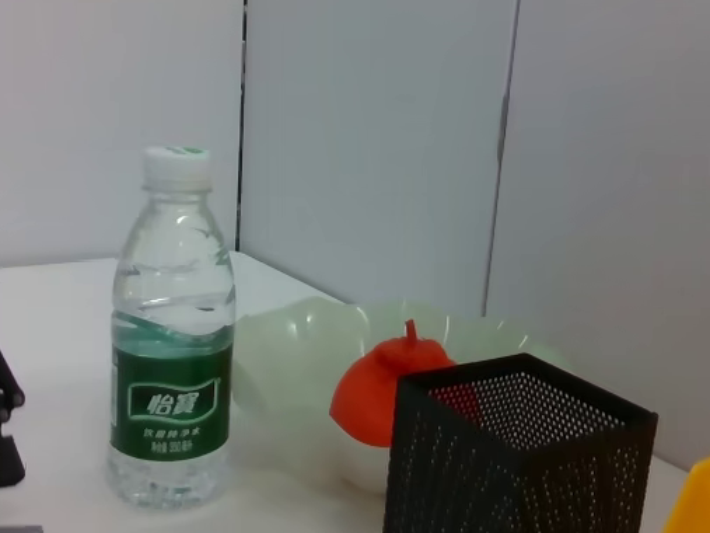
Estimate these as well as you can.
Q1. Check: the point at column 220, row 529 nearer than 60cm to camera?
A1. Yes

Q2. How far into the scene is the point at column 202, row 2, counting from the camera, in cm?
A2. Approximately 87.1cm

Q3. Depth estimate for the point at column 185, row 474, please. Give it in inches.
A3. Approximately 17.0in

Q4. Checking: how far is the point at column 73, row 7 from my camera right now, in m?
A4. Approximately 0.806m

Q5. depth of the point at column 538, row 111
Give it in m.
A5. Approximately 0.582m

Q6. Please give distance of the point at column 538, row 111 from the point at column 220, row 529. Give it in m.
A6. Approximately 0.343m

